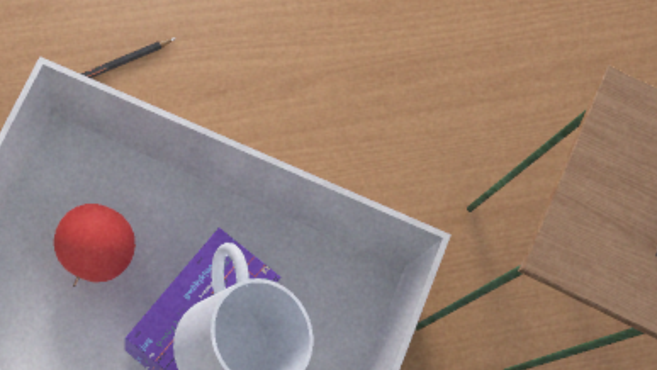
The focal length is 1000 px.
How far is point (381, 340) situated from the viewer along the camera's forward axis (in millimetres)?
923

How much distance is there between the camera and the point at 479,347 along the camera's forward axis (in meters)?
0.968

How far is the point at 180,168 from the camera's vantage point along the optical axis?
95.3 centimetres

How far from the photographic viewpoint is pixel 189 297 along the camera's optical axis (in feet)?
2.765

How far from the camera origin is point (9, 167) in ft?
2.855

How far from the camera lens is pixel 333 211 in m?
0.903

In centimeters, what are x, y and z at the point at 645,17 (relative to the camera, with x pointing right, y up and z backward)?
(32.0, 17.0, -110.9)

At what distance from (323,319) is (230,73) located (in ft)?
0.855

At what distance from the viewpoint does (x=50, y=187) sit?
36.47 inches

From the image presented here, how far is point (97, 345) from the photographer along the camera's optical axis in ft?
2.926

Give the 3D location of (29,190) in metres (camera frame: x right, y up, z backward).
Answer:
(-0.281, -0.005, -0.921)

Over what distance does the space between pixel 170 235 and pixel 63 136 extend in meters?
0.142

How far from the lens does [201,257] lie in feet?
2.807

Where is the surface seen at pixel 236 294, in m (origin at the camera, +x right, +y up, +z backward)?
(-0.074, -0.089, -0.814)
